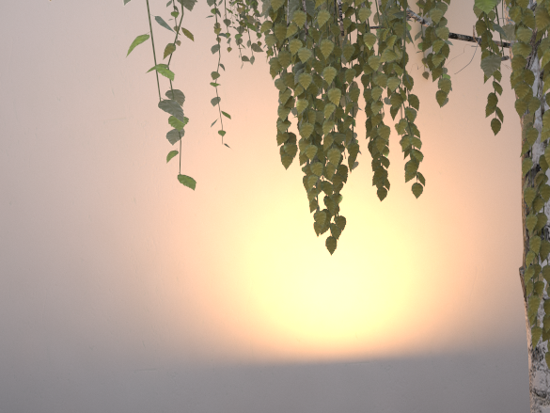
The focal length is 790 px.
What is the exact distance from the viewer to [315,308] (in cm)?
278

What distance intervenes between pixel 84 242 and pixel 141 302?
30 cm

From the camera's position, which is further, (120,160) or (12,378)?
(12,378)

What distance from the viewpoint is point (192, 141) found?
2939 mm

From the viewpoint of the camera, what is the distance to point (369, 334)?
106 inches

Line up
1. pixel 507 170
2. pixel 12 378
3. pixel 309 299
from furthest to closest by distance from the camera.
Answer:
pixel 12 378 > pixel 309 299 > pixel 507 170

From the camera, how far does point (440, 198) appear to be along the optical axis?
8.31 ft

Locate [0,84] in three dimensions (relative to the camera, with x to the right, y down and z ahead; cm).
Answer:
(-89, -42, 327)

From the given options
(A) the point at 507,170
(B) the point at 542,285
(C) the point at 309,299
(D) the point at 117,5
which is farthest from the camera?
(D) the point at 117,5

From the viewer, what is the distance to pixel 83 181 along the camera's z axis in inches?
124

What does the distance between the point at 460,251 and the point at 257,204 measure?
0.72 m

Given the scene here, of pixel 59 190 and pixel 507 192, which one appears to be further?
pixel 59 190

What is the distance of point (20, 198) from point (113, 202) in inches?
14.3

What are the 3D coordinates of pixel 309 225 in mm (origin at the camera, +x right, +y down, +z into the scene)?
(111, 62, 2765)

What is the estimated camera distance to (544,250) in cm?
104

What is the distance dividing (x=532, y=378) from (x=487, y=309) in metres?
0.63

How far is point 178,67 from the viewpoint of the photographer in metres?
2.93

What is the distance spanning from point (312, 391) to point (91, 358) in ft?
2.75

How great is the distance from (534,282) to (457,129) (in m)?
1.49

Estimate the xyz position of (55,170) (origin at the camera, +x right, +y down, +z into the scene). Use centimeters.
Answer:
(-71, -12, 321)

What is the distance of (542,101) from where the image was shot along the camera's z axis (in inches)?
40.8

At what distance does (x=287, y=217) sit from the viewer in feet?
9.19

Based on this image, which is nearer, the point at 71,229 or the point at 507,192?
the point at 507,192
